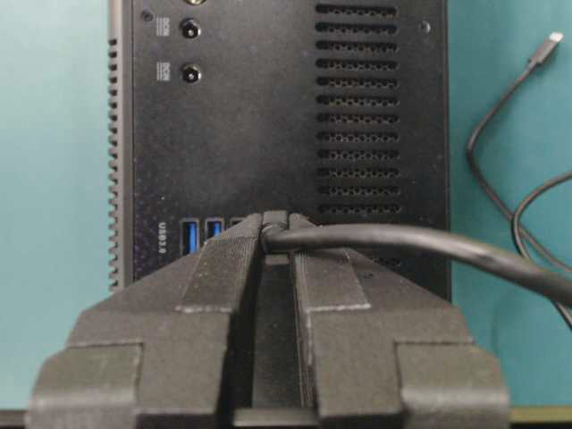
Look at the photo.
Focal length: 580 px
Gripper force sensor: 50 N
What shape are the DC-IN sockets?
The DC-IN sockets are round.
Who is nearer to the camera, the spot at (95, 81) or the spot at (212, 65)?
spot at (212, 65)
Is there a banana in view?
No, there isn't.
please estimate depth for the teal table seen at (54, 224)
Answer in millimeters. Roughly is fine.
339
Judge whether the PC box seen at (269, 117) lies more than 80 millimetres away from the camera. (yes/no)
yes
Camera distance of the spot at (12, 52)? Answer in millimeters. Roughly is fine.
336
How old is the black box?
Can't tell from a photo.
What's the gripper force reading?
The gripper force sensor reads 50 N.
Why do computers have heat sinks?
Heat sinks draw heat away from parts such as the processor so they don't overheat.
